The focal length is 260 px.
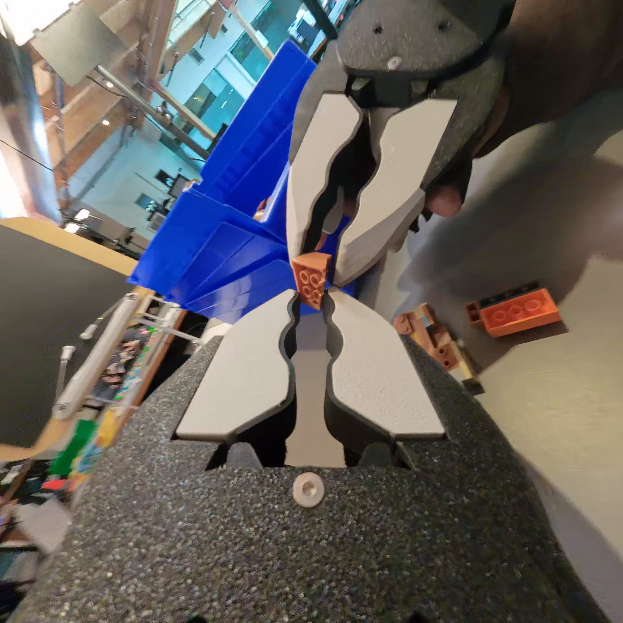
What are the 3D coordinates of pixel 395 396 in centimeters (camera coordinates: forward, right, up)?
(7.2, 2.3, -2.3)

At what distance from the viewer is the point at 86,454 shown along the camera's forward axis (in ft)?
4.222

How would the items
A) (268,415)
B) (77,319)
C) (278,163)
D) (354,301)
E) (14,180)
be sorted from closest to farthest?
(268,415) → (354,301) → (278,163) → (77,319) → (14,180)

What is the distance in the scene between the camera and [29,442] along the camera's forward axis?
1.186ft

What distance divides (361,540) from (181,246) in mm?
250

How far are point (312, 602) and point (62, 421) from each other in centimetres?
51.5

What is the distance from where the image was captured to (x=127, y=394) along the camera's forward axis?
1528mm

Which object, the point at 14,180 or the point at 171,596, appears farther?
the point at 14,180

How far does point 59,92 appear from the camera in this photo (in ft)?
12.456

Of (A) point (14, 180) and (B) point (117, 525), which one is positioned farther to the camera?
(A) point (14, 180)

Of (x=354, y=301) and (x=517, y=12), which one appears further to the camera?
(x=517, y=12)

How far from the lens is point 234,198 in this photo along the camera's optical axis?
0.449m

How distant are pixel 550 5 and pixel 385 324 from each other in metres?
0.209

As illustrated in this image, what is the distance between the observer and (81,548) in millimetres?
46

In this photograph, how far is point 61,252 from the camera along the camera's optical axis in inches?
17.43

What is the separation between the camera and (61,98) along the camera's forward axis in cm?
391.8

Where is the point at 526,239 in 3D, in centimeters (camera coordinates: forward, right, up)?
(17.9, 14.7, 5.0)

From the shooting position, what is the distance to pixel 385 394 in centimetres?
7.3

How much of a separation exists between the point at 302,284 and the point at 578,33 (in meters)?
0.215

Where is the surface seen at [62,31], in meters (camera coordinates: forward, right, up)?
(0.510, -0.485, 0.547)

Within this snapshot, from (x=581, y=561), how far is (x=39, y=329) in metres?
0.603

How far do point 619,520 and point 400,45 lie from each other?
0.719 ft

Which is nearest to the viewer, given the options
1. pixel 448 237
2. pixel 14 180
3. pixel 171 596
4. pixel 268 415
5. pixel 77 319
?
pixel 171 596
